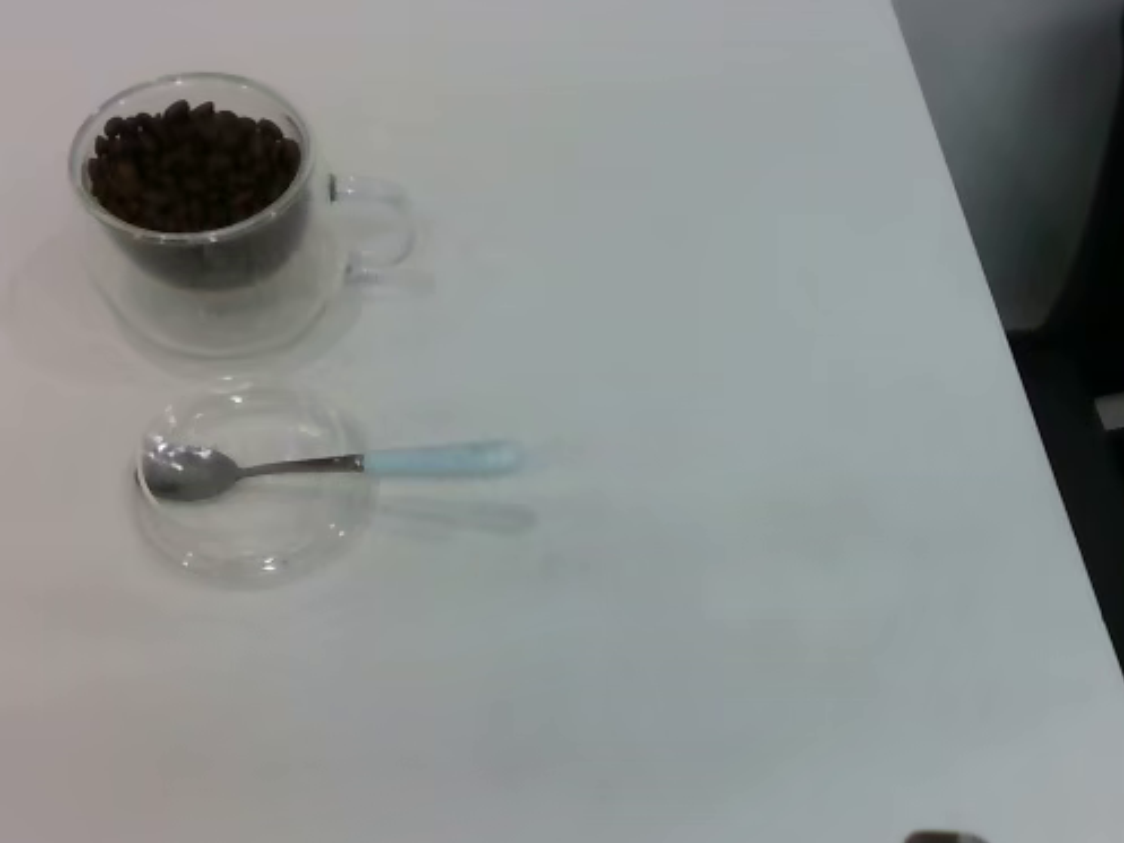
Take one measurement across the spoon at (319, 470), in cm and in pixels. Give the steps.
Actual size ≈ 13.8 cm
Edges: (141, 469), (512, 472)
Size in pixels = sqrt((512 - 141)^2 + (472 - 469)^2) = 371 px
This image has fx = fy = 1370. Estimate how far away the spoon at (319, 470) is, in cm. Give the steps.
Distance from the camera = focal length * actual size / size in pixels = 1370 * 13.8 / 371 = 51.0 cm
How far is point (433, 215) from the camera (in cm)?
61.1
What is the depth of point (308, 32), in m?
0.660
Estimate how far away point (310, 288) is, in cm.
57.0
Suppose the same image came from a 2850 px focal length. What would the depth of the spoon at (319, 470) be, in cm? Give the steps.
Distance from the camera = focal length * actual size / size in pixels = 2850 * 13.8 / 371 = 106.0 cm
